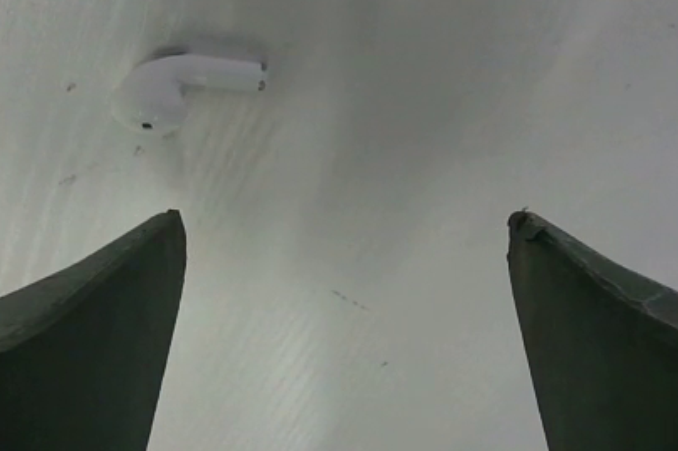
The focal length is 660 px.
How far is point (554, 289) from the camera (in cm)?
11.6
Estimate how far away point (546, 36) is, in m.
0.151
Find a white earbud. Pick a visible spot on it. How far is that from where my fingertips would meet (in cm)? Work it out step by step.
Where the fingertips would meet: pixel (346, 225), depth ≈ 14.9 cm
White earbud: pixel (146, 103), depth ≈ 14.4 cm
Ahead = object depth - fingertip depth = 14.4 - 14.9 = -0.5 cm
Right of the fingertips ≈ -4.4 cm
Down from the fingertips ≈ -2.7 cm
Distance = sqrt(ahead^2 + right^2 + down^2) = sqrt((-0.5)^2 + (-4.4)^2 + (-2.7)^2) = 5.2 cm
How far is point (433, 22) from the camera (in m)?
0.145
